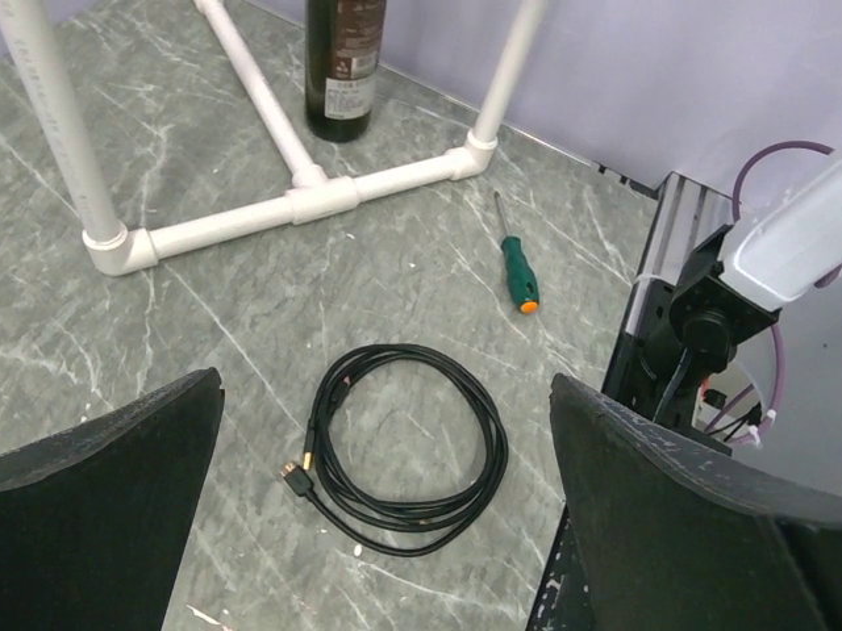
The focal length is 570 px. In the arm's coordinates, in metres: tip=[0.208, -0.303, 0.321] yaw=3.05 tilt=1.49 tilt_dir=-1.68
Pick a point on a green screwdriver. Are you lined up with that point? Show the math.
Green screwdriver: at (519, 272)
Going straight down, the gripper lands at: (318, 585)
Gap right in the image ≈ 0.162 m
Gap up in the image ≈ 0.279 m
Image right, in the arm's axes = (cos(yaw), sin(yaw)) = (cos(3.05), sin(3.05)) = (-0.996, 0.091)
Image up, in the arm's axes = (-sin(yaw), cos(yaw)) = (-0.091, -0.996)
Move = gap right × image right + gap up × image up = 0.162 × (-0.996, 0.091) + 0.279 × (-0.091, -0.996) = (-0.187, -0.263) m
Goal = tip + move = (0.208, -0.303) + (-0.187, -0.263) = (0.021, -0.566) m
Distance to move = √((-0.187)² + (-0.263)²) = 0.323 m
Lined up (within 0.02 m)? 0.323 ≥ 0.02, so no
